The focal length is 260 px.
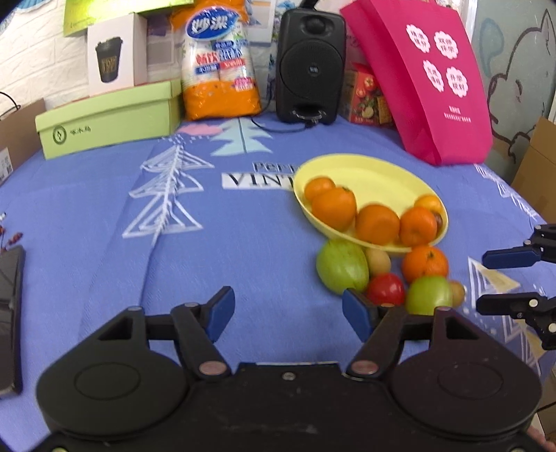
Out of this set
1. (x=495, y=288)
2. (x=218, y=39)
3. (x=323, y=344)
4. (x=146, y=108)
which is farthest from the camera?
(x=218, y=39)

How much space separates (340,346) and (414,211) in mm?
143

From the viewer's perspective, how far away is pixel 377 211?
223 millimetres

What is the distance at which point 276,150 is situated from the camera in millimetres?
369

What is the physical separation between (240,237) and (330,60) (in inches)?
14.73

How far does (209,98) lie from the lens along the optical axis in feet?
1.364

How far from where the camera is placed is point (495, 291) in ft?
0.617

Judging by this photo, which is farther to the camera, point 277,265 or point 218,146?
point 218,146

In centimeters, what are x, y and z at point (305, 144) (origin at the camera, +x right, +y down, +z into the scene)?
(2.9, -13.4, 39.6)

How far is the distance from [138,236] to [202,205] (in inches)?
2.89

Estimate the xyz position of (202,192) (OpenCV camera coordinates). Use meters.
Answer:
(-0.093, -0.041, 0.272)

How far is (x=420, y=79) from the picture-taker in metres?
0.376

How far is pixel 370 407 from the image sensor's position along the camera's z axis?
4.4 centimetres

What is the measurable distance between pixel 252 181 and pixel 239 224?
7.5cm

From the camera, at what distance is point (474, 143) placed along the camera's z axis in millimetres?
448

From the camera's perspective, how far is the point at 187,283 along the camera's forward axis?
0.595 feet

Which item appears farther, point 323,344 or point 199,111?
point 199,111

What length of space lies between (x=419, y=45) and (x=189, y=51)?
0.462 metres

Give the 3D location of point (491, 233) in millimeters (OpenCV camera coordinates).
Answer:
(277, 6, 272)

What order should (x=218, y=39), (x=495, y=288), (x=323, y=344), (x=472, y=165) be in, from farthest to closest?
(x=472, y=165) > (x=218, y=39) > (x=495, y=288) > (x=323, y=344)

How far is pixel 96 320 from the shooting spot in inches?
5.47

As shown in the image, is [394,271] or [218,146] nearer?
[394,271]

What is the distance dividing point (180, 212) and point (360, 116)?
417 mm
